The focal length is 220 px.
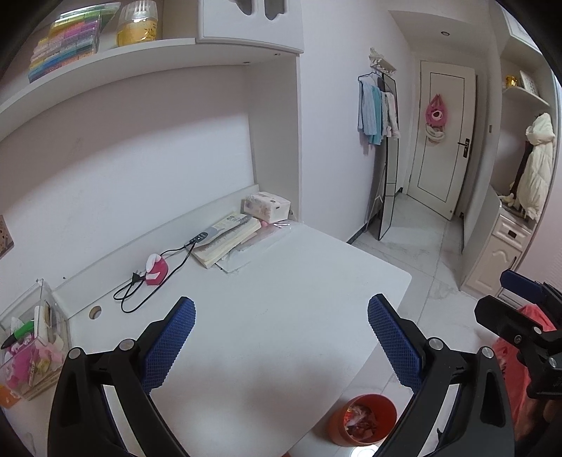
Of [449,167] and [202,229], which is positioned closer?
[202,229]

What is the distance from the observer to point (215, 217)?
0.678 meters

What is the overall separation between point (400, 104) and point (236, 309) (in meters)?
2.341

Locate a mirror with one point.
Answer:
(386, 165)

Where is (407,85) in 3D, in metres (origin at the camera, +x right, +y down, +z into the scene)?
(1.458, -1.764, 1.645)

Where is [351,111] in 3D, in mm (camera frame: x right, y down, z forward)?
(427, -767, 1056)

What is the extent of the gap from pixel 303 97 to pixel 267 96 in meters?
0.320

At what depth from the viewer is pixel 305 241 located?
63.4 centimetres

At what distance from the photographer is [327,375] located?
317mm

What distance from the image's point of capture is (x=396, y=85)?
4.598ft

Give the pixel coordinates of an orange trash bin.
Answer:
(362, 418)

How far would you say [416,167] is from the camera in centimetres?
232.4

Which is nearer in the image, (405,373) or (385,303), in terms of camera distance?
(405,373)

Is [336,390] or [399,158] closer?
[336,390]

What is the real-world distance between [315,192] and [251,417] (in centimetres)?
101.0

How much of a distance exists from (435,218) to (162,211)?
9.000 feet

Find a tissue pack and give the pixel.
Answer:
[268, 206]

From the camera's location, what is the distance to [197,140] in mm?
538

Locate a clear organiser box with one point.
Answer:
(28, 348)

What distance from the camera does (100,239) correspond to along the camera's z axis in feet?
1.400

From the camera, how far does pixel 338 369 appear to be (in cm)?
32.4
